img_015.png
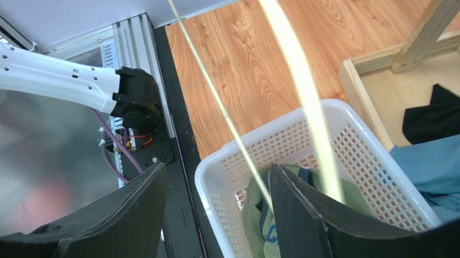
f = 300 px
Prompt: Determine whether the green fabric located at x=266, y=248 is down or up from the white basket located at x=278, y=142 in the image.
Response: down

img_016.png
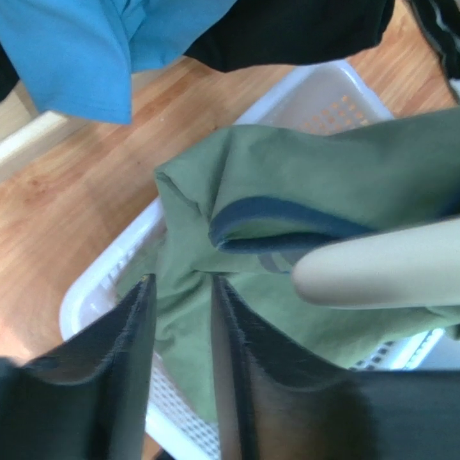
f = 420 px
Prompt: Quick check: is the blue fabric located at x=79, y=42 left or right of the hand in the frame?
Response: left

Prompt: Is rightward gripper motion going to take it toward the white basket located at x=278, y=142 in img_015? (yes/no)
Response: Yes.

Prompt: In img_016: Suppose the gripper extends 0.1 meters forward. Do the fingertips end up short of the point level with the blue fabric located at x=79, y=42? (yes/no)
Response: Yes.

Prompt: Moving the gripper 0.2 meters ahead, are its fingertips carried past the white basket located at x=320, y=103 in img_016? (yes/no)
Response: No.

